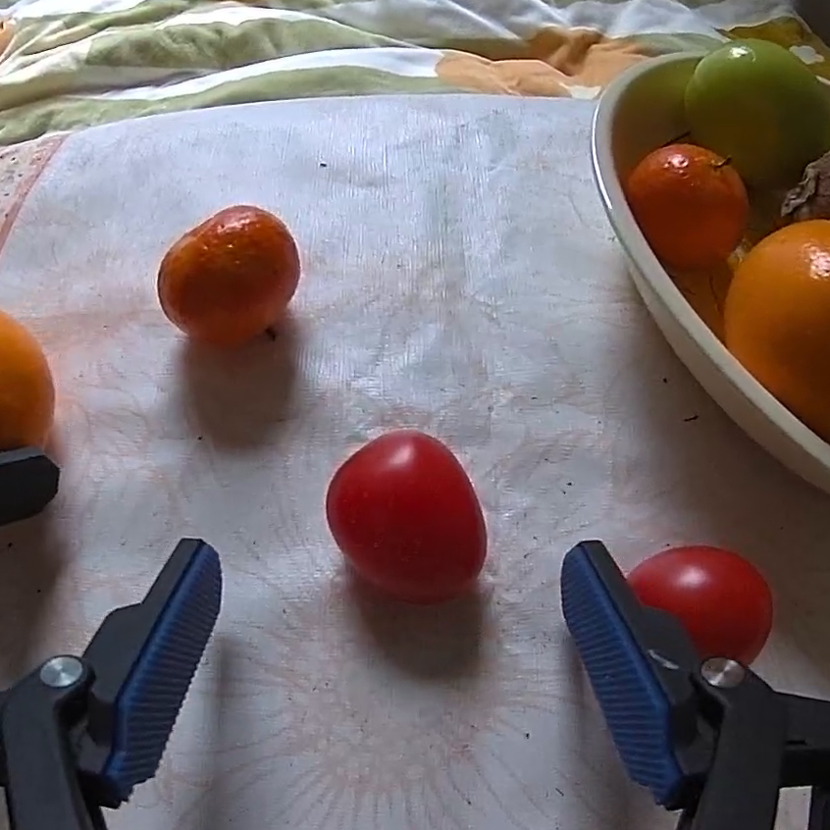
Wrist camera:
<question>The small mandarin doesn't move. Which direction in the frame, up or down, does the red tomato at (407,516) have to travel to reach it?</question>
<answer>up</answer>
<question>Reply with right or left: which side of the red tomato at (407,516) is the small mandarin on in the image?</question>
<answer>left</answer>
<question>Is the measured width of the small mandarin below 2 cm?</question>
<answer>no</answer>
